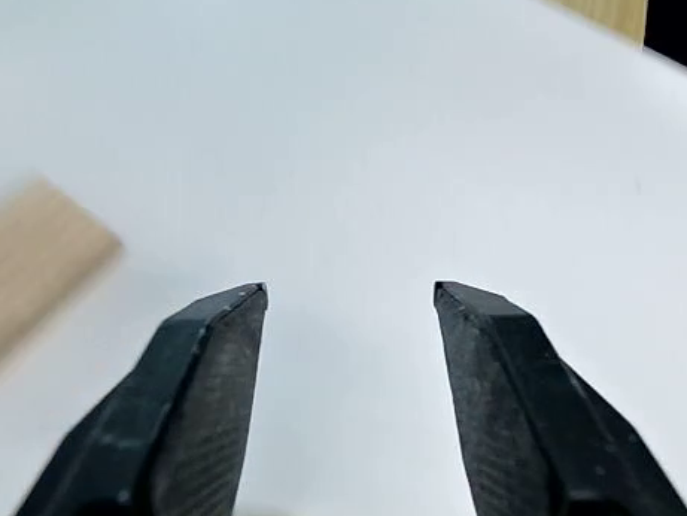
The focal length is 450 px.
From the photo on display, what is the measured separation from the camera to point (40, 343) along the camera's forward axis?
5.87 inches

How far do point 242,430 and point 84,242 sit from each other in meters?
0.118

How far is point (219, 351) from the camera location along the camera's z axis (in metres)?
0.071

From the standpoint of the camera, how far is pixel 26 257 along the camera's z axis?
0.158m

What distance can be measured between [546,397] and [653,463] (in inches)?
0.58

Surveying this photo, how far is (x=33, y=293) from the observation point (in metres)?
0.154

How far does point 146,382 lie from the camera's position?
0.061m

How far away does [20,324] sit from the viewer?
0.149 metres

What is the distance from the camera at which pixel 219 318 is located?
7.3 cm

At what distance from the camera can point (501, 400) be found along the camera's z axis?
63 millimetres

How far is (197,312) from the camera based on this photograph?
2.98 inches

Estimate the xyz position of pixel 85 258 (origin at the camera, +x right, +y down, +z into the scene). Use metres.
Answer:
(-0.093, 0.000, 0.163)

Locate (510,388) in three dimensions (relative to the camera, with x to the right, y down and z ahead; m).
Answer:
(0.023, 0.018, 0.061)

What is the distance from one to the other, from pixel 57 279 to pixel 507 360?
15.5cm

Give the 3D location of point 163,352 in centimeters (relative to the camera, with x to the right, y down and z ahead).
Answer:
(-2.7, 1.4, 6.6)
